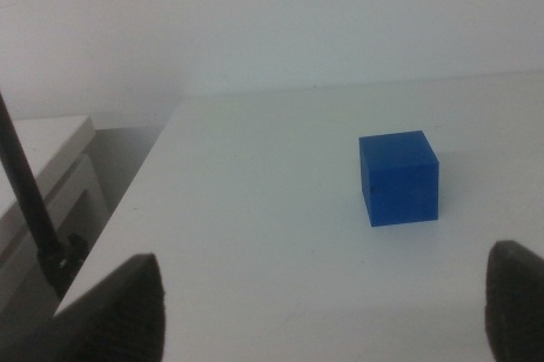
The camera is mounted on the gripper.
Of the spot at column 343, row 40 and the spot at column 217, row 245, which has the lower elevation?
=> spot at column 217, row 245
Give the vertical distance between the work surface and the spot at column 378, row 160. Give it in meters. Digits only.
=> 0.053
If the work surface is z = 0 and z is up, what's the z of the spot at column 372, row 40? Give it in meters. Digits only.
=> 0.055
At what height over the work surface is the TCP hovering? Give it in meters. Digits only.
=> 0.165
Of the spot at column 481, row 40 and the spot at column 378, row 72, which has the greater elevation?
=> spot at column 481, row 40
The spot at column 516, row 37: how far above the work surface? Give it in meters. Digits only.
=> 0.044
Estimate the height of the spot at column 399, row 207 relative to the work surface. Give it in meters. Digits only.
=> 0.016
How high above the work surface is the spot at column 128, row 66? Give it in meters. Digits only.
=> 0.048
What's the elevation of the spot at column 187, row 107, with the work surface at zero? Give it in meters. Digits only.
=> 0.000
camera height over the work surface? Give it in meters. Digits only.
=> 0.248
